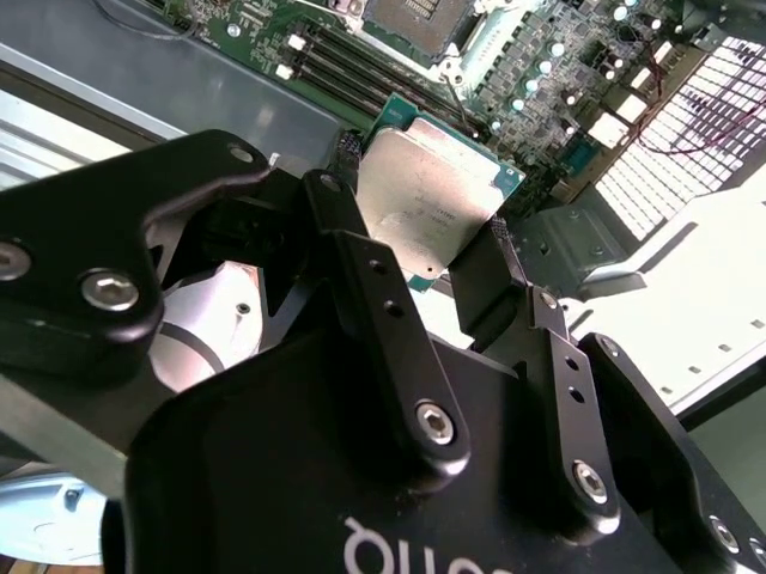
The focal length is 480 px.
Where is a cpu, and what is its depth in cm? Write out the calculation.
Position in the image: (429, 201)
Endpoints: (369, 145), (473, 235)
Apparent span = sqrt((473 - 369)^2 + (235 - 145)^2) = 138 px
True span: about 4.6 cm
Distance from the camera = focal length * true span / apparent span = 480 * 4.6 / 138 = 16.0 cm
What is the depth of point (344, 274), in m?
0.087
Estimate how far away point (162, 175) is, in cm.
8.7
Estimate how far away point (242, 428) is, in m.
0.062
